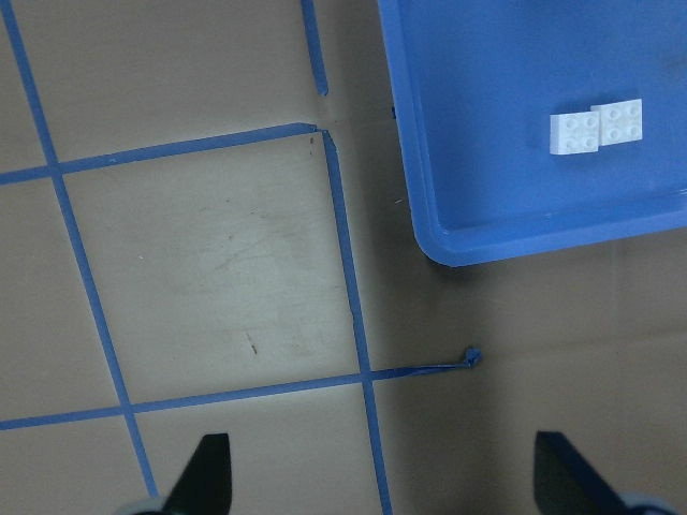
**What's the z-distance of the tray at <429, 215> from the camera?**
16.5 inches

**Camera distance of pixel <464, 433>?**
19.6 inches

**From the viewpoint of this shot, is pixel <616, 358> under 30 inches away? Yes or no?**
Yes

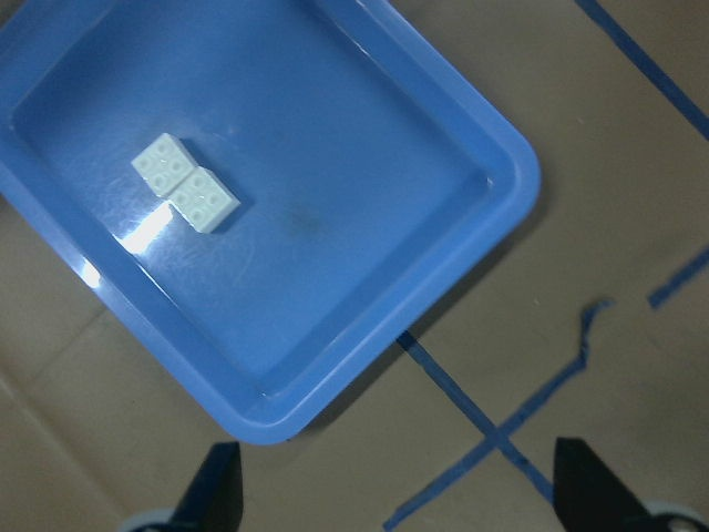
**What's the z-distance of pixel <248, 92> from the camera?**
14.2 inches

**Camera distance of the blocks at <164, 164>?**
13.7 inches

**From the viewpoint of this shot, is pixel <627, 503> under 2 inches away? Yes or no?**
No

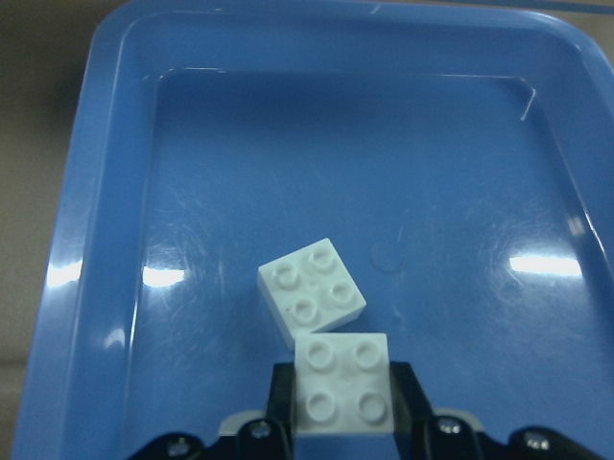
**What's the z-distance of the loose block at <312, 290> from the camera?**
6.8 inches

**Camera distance of the held block at <343, 383>?**
5.7 inches

**From the viewpoint of this shot, is pixel <508, 127> under 6.3 inches away? Yes or no?**
No

